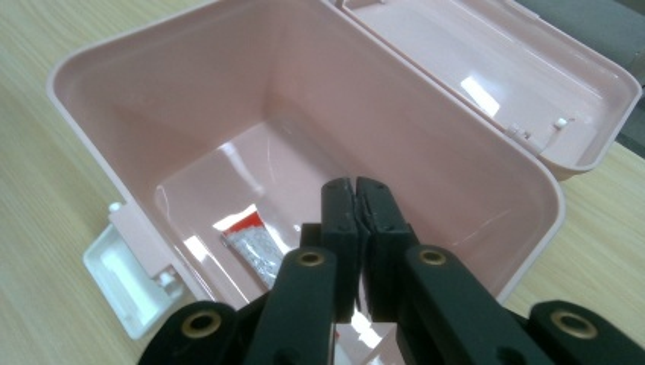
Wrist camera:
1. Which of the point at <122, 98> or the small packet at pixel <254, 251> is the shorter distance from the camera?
the point at <122, 98>
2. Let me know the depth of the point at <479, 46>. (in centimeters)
around 27.3 cm
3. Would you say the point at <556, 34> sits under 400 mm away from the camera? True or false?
true
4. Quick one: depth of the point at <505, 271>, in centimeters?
around 14.7 cm
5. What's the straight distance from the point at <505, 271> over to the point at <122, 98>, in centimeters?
around 22.5 cm
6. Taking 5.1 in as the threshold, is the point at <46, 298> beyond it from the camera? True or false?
true
